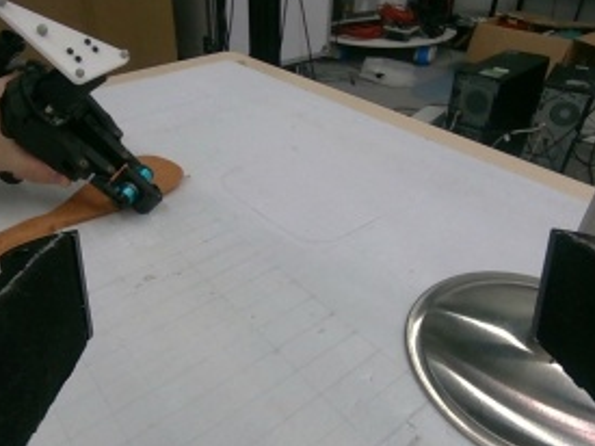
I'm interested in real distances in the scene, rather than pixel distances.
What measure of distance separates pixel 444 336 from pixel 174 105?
1.502 feet

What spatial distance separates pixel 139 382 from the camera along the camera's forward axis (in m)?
0.26

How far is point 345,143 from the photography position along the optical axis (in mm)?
511

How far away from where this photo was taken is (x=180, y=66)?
0.73 meters

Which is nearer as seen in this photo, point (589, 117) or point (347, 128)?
point (347, 128)

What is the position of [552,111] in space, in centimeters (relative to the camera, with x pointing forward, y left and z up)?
(164.1, -84.6, 37.2)

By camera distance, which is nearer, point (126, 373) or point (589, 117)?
point (126, 373)

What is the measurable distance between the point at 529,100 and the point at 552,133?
0.23m

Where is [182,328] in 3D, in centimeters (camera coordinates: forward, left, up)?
(28.8, 7.2, -6.6)

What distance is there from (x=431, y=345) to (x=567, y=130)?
163.8 cm

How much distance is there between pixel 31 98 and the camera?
0.33m

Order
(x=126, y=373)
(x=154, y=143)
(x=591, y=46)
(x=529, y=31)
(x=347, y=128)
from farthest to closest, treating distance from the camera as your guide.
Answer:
(x=529, y=31)
(x=591, y=46)
(x=347, y=128)
(x=154, y=143)
(x=126, y=373)

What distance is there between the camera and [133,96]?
62.5 cm

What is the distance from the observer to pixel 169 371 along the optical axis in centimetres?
26.2

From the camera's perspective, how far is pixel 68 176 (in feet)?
1.15

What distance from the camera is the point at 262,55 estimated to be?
1.57 m

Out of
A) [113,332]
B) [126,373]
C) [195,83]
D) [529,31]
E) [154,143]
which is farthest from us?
[529,31]

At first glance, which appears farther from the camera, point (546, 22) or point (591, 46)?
point (546, 22)

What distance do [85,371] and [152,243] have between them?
122 mm

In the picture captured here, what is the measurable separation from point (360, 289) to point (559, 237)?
23.8 centimetres

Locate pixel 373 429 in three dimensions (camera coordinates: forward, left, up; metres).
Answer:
(0.238, -0.038, -0.104)

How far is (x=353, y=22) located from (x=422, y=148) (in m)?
2.83

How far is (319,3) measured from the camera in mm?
2602
